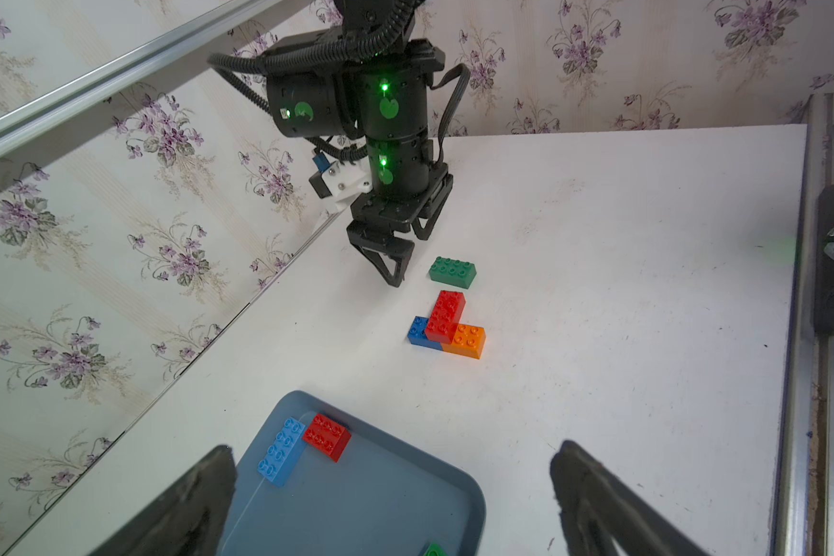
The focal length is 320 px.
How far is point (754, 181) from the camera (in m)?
0.416
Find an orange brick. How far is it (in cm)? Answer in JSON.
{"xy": [467, 344], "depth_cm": 38.9}
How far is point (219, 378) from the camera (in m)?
0.539
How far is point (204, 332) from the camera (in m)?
0.635
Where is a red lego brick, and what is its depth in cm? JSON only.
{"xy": [451, 300], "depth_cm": 41.4}
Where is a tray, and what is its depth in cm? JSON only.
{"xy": [362, 510], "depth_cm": 33.0}
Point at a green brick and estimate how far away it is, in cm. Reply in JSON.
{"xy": [455, 273], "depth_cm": 47.5}
